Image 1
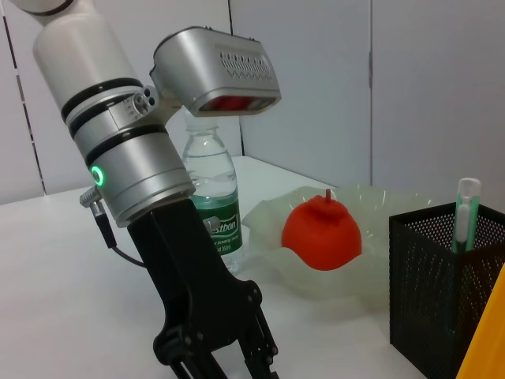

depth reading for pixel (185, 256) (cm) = 29.2
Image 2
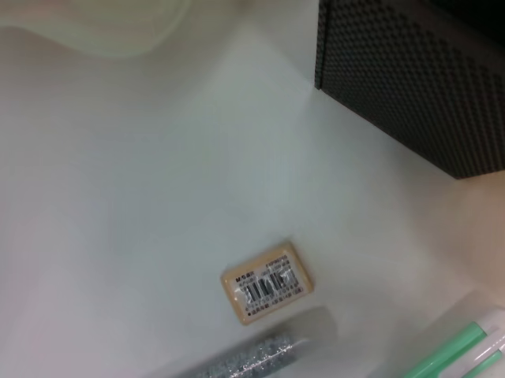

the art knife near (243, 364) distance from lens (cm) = 18.9
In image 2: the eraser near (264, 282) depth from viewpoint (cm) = 18.9
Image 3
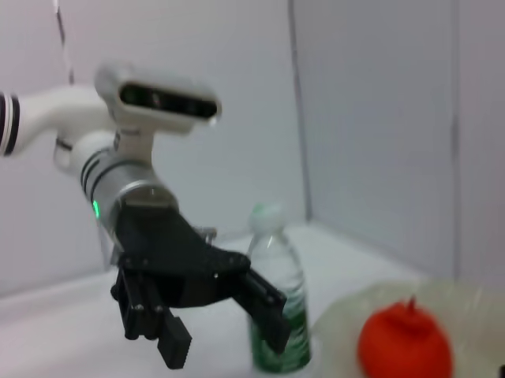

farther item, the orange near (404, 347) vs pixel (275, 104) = pixel (275, 104)
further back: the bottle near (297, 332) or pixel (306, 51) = pixel (306, 51)
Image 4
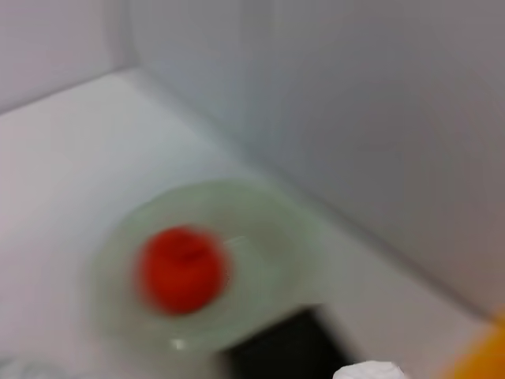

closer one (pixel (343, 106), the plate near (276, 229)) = pixel (343, 106)
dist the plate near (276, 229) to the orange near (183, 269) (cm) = 11.8
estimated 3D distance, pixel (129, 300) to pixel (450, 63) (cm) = 35.4
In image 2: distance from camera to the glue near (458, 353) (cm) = 18.4
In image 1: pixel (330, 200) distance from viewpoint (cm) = 51.7
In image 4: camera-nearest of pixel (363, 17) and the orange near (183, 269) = pixel (363, 17)
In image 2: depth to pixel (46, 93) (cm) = 21.5
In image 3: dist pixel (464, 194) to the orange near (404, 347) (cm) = 23.8
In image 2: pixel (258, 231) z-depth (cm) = 20.1
